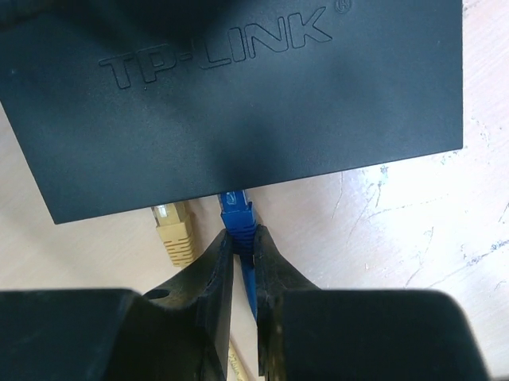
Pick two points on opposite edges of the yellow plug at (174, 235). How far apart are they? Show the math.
Real size ≈ 1.4 cm
Opposite edges: (160, 238), (191, 232)
Size in the image = √((191 − 160)² + (238 − 232)²) = 32 px
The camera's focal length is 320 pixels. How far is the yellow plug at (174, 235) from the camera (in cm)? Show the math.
Depth = focal length × real size / size in the image = 320 × 1.4 / 32 = 14.0 cm
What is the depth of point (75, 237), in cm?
15.2
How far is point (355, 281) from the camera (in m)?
0.156
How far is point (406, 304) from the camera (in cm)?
3.3
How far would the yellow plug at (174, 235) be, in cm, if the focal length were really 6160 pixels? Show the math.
Depth = focal length × real size / size in the image = 6160 × 1.4 / 32 = 269.5 cm
